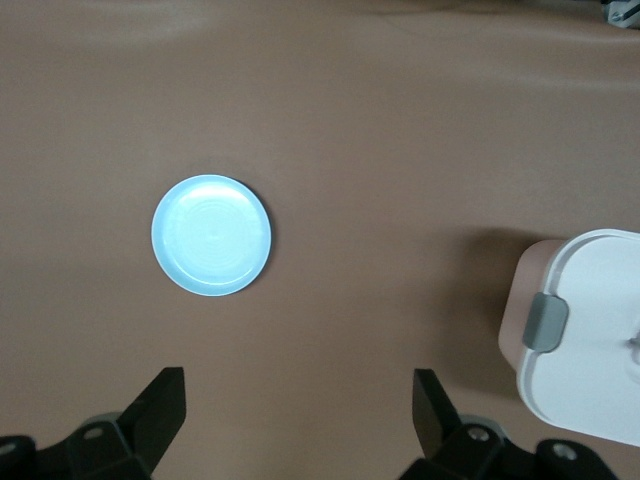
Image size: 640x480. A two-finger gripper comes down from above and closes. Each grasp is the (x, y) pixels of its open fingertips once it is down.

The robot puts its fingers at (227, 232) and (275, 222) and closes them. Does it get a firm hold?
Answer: Yes

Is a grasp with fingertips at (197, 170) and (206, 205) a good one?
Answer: Yes

